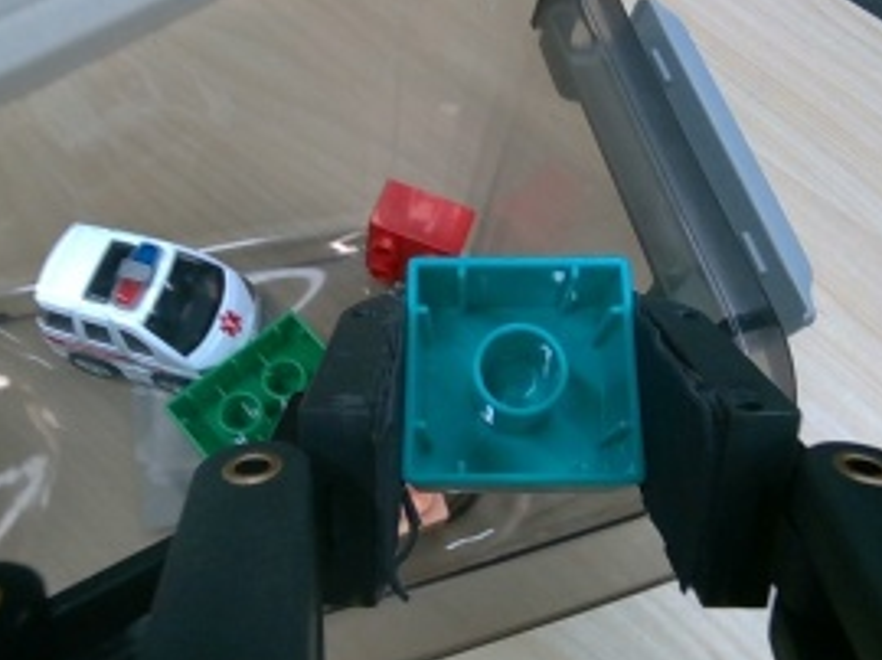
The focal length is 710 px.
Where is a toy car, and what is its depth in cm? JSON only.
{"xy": [148, 302], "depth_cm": 20.8}
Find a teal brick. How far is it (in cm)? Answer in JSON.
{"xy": [517, 374], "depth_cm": 9.7}
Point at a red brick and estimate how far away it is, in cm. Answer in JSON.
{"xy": [419, 227], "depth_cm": 23.1}
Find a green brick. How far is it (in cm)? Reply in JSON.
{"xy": [249, 383], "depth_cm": 21.7}
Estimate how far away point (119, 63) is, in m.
0.29
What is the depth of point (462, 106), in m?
0.30
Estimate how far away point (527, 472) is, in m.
0.09
